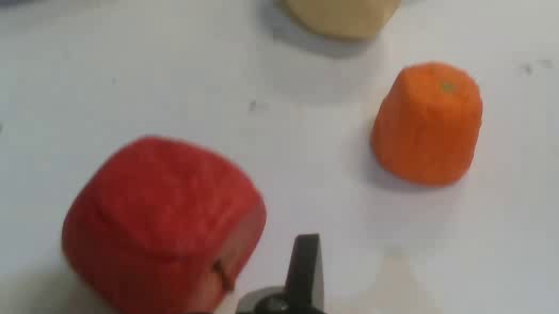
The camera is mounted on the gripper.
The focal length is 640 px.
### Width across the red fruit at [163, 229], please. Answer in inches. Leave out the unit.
2.9

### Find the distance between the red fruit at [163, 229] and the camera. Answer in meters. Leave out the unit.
0.232

